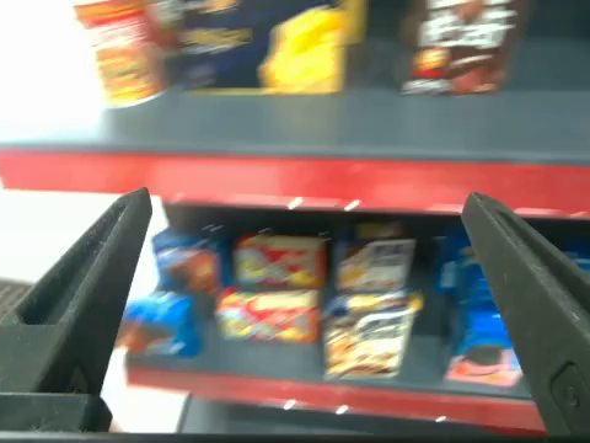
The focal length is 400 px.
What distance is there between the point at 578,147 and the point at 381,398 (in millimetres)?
413

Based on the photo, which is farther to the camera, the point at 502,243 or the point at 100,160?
the point at 100,160

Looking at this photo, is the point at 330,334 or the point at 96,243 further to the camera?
the point at 330,334

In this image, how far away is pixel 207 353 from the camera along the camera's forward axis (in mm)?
624

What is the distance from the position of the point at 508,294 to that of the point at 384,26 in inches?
19.14

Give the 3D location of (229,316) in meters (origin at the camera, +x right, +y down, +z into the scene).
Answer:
(-0.100, 0.143, 0.605)

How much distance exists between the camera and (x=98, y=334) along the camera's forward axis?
91 millimetres

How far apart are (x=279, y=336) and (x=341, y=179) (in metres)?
0.386

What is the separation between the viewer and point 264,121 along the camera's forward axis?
38.0cm

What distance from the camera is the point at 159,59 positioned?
1.289 feet

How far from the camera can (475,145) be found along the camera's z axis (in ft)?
1.167

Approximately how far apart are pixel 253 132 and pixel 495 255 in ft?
0.950

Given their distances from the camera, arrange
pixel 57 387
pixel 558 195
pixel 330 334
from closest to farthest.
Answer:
1. pixel 57 387
2. pixel 558 195
3. pixel 330 334

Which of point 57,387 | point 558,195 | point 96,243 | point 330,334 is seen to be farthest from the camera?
point 330,334

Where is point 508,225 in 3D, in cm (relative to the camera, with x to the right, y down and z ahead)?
(5.6, 0.1, 10.8)

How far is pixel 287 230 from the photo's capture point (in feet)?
2.067

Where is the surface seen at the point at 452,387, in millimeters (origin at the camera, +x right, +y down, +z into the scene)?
(231, 242, 598)

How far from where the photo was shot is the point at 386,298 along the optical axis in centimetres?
52.9

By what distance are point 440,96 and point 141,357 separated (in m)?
0.546

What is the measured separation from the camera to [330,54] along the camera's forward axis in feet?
1.263

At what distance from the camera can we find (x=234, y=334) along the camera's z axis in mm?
630

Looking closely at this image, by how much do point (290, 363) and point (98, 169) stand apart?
0.420m

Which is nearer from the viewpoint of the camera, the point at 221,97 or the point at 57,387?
the point at 57,387
